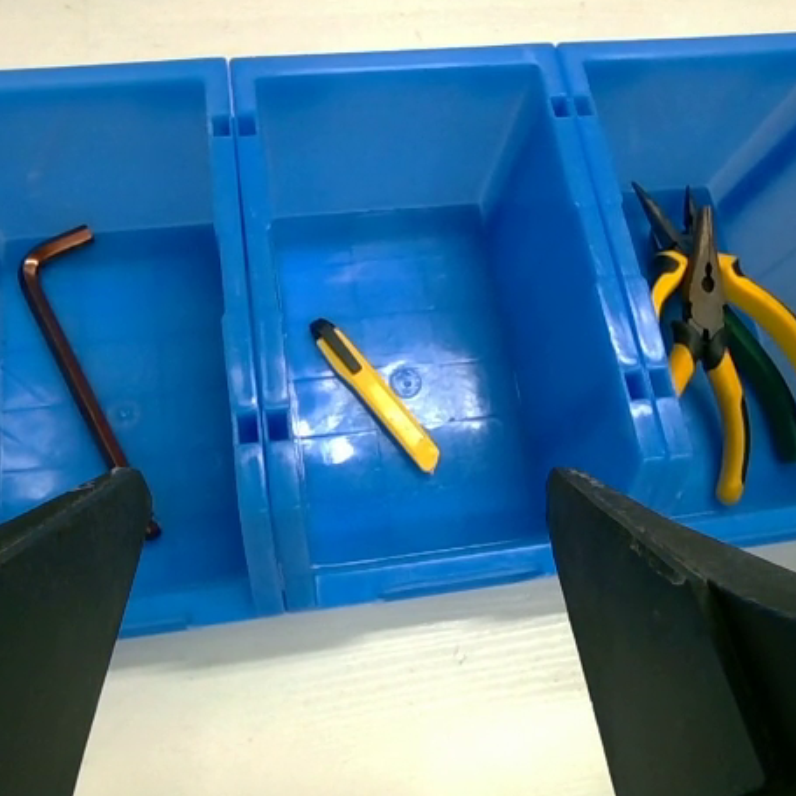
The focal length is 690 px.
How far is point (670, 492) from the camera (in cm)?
27.3
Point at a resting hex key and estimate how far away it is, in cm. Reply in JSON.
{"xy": [58, 247], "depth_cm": 37.1}
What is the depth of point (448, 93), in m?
0.321
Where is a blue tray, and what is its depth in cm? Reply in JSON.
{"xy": [439, 203], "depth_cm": 40.7}
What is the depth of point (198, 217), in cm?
38.6
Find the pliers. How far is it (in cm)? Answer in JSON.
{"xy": [707, 275], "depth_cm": 36.9}
